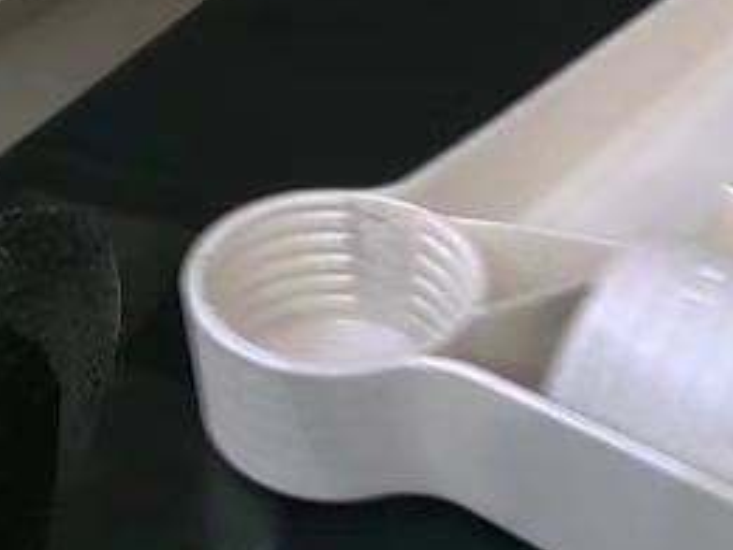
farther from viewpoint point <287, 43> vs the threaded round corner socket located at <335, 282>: point <287, 43>
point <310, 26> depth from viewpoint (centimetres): 34.5
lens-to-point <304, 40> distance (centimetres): 33.6
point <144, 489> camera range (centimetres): 18.6
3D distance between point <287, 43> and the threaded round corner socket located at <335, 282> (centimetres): 17.3
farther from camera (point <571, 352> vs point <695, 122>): point <695, 122>
